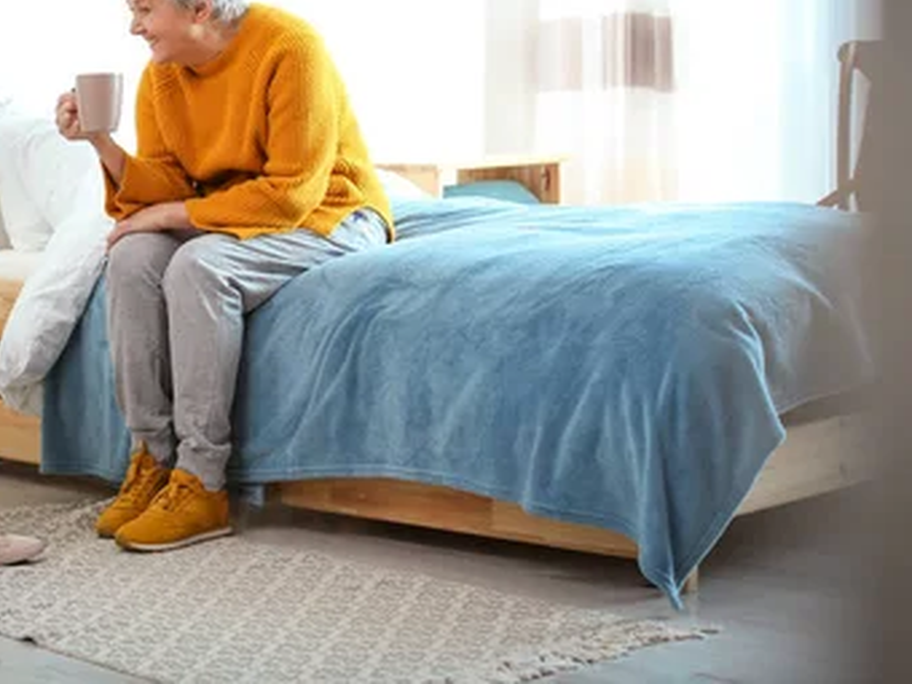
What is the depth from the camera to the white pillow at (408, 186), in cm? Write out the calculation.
Edges: (378, 168), (429, 199)
True span across the view ≈ 13.4 cm
Span in the image = √((429 - 378)² + (199 - 168)²) = 60 px
Focal length ≈ 1830 px
Distance = focal length × true span / span in the image = 1830 × 13.4 / 60 = 408.7 cm
